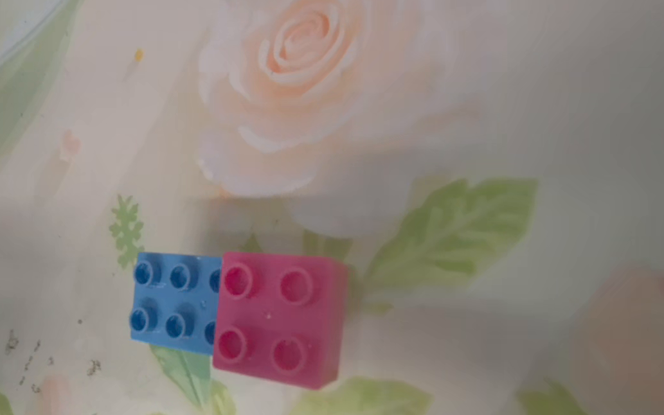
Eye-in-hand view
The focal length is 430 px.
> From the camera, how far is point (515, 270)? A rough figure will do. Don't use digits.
one hundred sixty-four millimetres
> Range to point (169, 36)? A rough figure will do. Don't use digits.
two hundred twenty-two millimetres
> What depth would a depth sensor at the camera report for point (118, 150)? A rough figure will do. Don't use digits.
two hundred nineteen millimetres
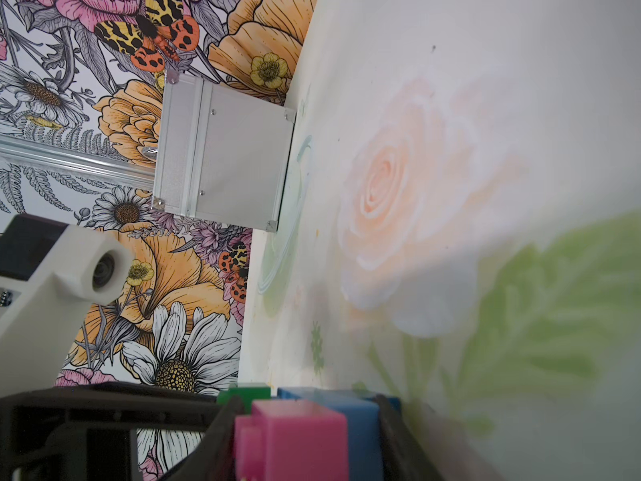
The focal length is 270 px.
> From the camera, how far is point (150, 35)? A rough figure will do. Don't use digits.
three hundred ninety-four millimetres
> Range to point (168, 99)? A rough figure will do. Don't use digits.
three hundred fifteen millimetres
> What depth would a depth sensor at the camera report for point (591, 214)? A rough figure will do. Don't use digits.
sixty-five millimetres
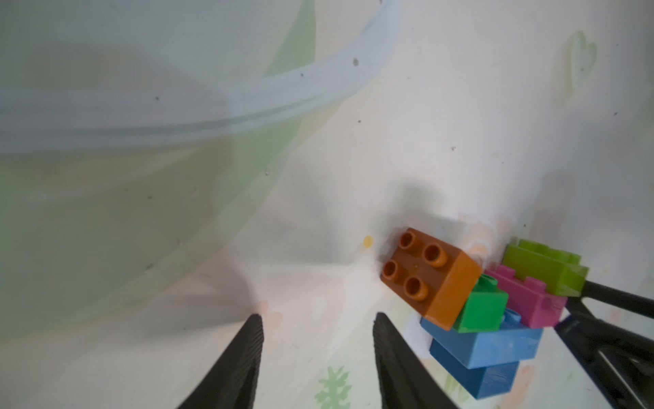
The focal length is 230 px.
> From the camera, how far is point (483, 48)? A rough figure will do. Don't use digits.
one hundred thirty millimetres
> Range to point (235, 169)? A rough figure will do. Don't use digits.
ninety-two millimetres
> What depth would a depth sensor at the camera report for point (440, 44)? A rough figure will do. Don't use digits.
one hundred eighteen millimetres
